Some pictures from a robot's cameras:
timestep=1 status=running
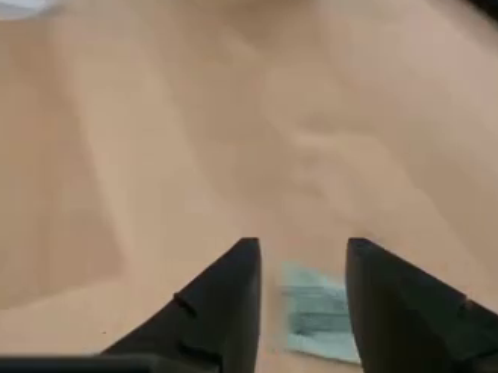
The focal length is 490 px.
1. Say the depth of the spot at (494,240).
0.220 meters
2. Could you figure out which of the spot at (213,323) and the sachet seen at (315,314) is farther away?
the sachet seen at (315,314)
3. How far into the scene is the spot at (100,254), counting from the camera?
0.195 meters
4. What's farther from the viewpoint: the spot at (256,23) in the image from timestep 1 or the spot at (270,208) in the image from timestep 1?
the spot at (256,23) in the image from timestep 1
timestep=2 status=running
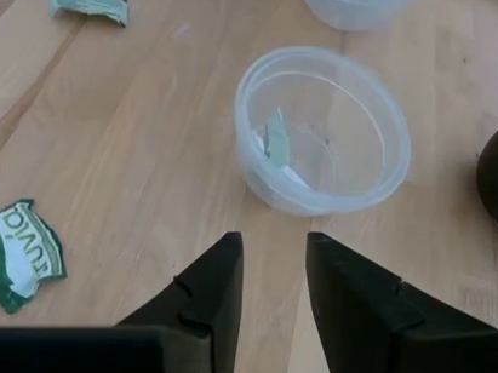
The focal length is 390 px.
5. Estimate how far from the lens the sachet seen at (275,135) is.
0.214 meters
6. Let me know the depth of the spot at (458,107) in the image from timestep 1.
0.285 meters
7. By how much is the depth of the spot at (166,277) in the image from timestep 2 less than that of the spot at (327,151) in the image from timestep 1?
0.036 meters
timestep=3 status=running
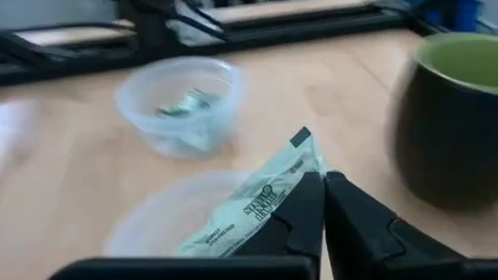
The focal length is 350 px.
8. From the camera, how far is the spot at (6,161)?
0.338 meters
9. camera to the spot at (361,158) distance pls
0.294 meters
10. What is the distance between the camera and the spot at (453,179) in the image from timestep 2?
0.306 meters
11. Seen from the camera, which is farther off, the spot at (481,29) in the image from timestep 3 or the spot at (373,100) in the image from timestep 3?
the spot at (481,29) in the image from timestep 3
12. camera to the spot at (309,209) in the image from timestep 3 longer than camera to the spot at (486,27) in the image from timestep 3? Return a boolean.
false
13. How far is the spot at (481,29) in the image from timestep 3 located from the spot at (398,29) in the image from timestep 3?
2.452 meters
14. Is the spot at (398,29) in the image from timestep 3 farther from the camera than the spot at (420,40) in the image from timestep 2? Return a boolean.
true
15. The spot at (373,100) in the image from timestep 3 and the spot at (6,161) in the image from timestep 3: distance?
0.357 meters
